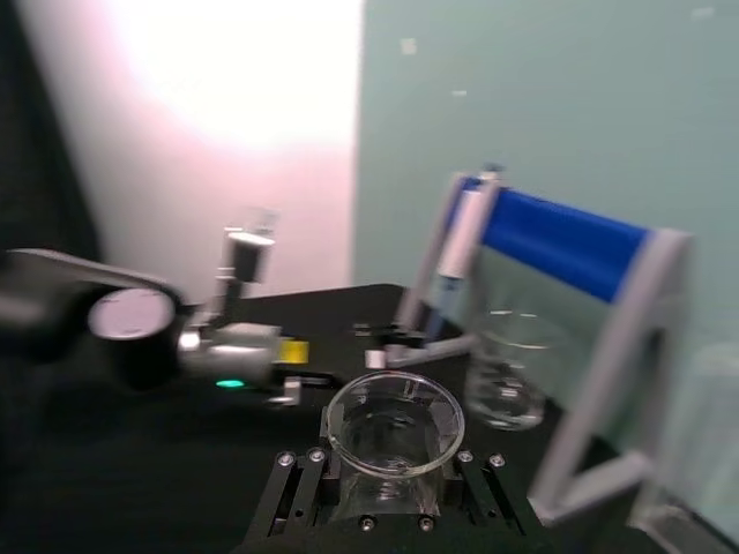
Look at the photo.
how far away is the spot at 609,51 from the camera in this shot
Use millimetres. 475 millimetres
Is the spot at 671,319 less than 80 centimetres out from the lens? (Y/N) Y
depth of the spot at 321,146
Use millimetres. 1056 millimetres
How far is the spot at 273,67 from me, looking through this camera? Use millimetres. 951 millimetres
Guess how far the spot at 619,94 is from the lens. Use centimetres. 47.0 centimetres
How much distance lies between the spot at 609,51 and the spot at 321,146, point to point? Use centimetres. 68.7 centimetres
